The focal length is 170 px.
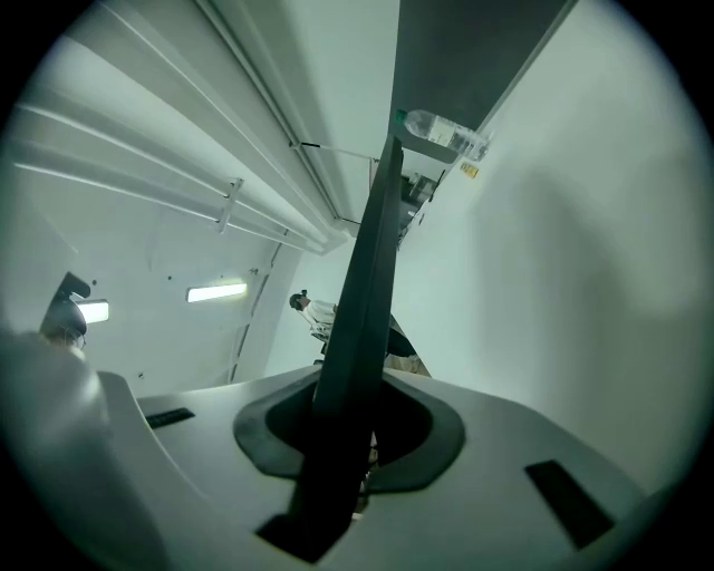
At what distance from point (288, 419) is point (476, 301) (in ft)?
0.708

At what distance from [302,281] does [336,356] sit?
3.570 metres

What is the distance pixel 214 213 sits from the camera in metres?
1.005

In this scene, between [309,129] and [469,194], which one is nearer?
[469,194]

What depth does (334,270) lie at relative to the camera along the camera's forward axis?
3.433 metres

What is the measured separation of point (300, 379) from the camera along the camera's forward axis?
0.080 metres

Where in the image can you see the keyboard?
(363,291)

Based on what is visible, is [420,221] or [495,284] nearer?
[495,284]

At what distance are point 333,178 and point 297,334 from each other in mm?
3068

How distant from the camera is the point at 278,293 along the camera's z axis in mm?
3522

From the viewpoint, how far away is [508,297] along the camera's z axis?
13.4 cm

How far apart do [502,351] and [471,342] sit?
4.4cm

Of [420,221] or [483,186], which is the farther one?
[420,221]

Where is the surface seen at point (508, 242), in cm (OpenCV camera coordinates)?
(17.4, -4.6, 15.4)

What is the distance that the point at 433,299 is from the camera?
0.949 ft

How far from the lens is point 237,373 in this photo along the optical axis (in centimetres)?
357.6

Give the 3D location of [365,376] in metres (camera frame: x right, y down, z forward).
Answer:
(0.004, 0.045, 0.074)

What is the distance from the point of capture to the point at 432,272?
13.20 inches
